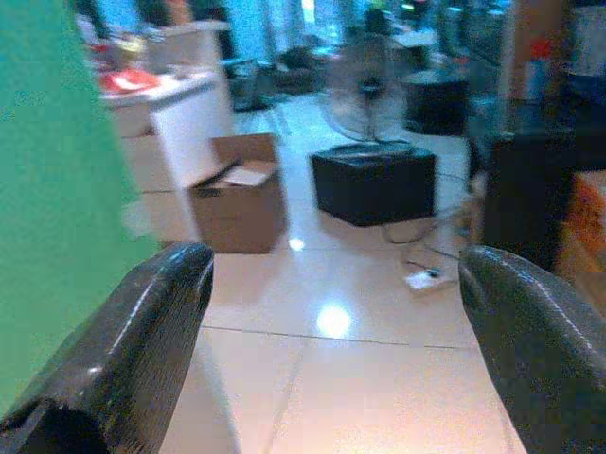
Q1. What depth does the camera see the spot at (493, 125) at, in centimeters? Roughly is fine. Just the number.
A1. 98

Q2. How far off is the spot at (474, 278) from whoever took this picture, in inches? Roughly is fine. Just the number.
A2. 4

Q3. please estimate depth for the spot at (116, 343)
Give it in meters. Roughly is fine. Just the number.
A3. 0.06

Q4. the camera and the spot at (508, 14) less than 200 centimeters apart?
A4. yes

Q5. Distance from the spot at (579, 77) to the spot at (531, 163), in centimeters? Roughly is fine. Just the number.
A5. 35

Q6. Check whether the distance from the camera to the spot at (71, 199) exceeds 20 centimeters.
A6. yes

